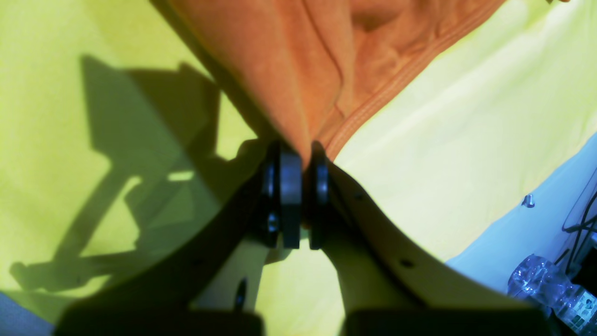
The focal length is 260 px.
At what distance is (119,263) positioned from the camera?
5.11 inches

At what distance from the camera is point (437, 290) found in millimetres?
51

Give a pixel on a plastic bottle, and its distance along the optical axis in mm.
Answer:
[545, 284], 415 mm

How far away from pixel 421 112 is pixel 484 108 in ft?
0.211

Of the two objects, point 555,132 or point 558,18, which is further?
point 555,132

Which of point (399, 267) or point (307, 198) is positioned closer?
point (399, 267)

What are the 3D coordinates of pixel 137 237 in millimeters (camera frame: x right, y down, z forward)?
(-82, 35, 128)

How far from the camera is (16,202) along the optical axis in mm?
100

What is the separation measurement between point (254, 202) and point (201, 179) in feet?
0.193

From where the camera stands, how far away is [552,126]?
9.69 inches

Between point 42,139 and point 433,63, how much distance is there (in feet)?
0.627

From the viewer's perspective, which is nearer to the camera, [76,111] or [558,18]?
[76,111]

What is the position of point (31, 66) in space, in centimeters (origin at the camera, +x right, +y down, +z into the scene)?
(-9.0, -3.4, 8.4)

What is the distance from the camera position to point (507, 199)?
11.30 inches

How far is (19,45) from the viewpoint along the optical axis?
8.1 centimetres

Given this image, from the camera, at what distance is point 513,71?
0.184 m

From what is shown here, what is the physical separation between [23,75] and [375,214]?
0.124 meters

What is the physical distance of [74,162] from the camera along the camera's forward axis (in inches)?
4.03
